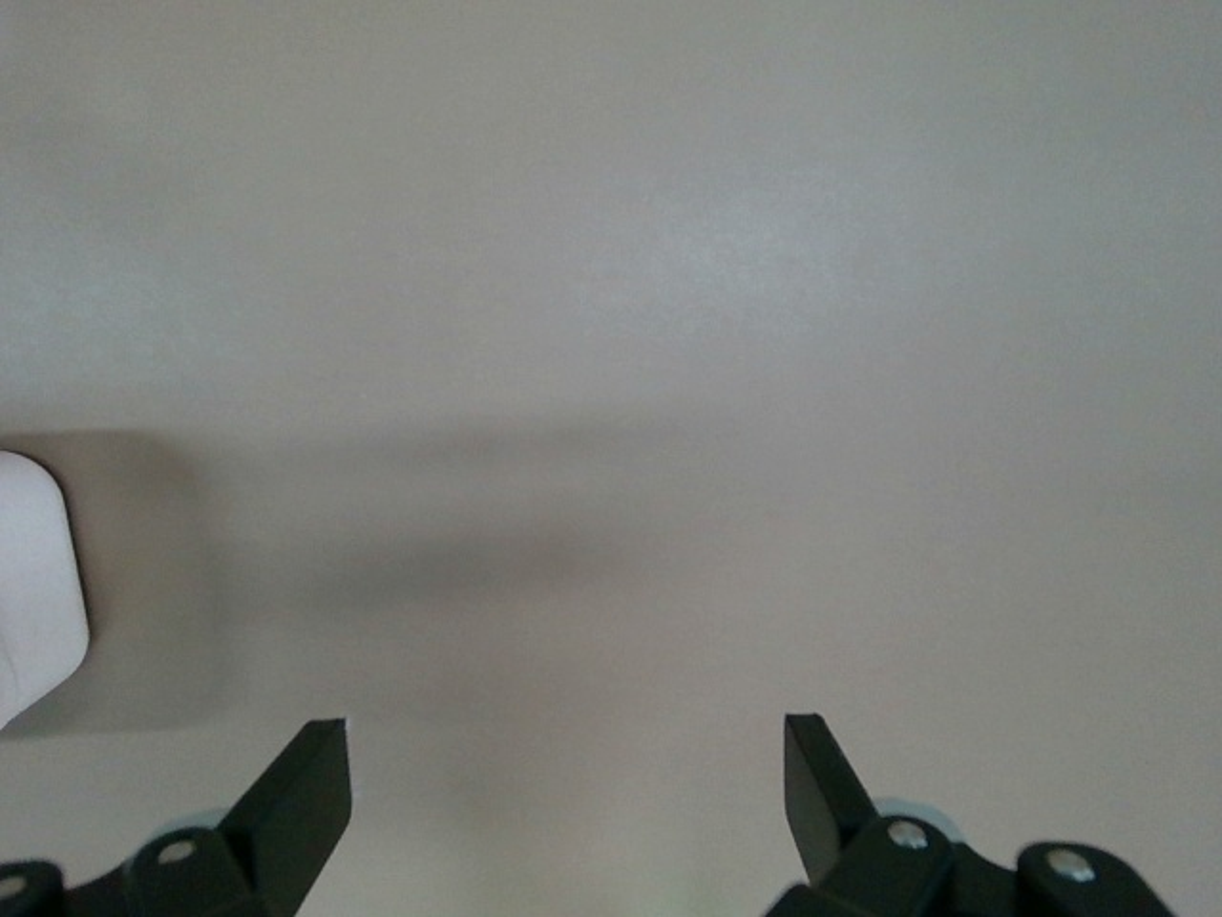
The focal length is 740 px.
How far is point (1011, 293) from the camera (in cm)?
54.4
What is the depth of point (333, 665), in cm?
61.1
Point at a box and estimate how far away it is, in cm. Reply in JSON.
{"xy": [33, 585], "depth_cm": 53.3}
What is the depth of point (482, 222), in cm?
54.5
